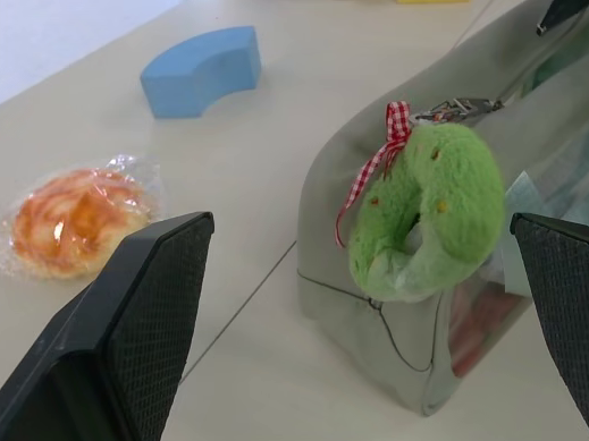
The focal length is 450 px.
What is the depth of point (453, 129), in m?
0.138
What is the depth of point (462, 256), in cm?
12.1
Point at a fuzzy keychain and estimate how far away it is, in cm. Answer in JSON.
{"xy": [440, 184], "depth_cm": 12.5}
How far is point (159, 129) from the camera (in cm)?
45.1
